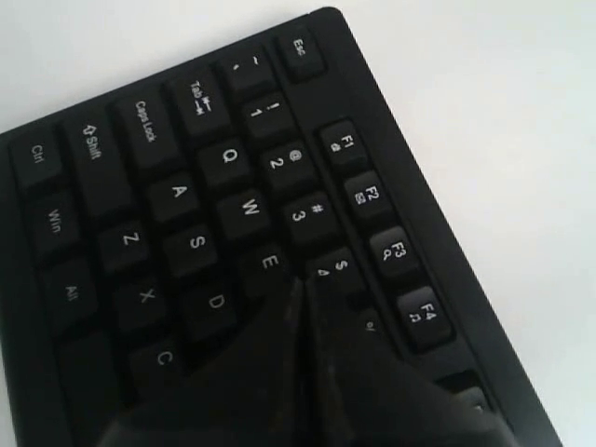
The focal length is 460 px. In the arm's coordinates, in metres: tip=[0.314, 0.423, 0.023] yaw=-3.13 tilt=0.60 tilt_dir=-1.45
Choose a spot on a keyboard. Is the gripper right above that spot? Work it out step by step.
Keyboard: pixel (164, 199)
Spot straight below the gripper: (305, 331)
Offset right in the picture: about -0.046 m
Offset up in the picture: about 0.041 m
Picture right, in the arm's axes = (cos(yaw), sin(yaw)) = (cos(-3.13), sin(-3.13)) = (-1.000, -0.012)
Picture up, in the arm's axes = (-sin(yaw), cos(yaw)) = (0.012, -1.000)
Move = offset right * picture right + offset up * picture up = -0.046 * (-1.000, -0.012) + 0.041 * (0.012, -1.000) = (0.046, -0.040) m
Goal = tip + move = (0.314, 0.423) + (0.046, -0.040) = (0.360, 0.383) m
Distance to move = sqrt(0.046^2 + (-0.040)^2) = 0.061 m
Lined up (within 0.02 m)? 0.061 >= 0.02, so no
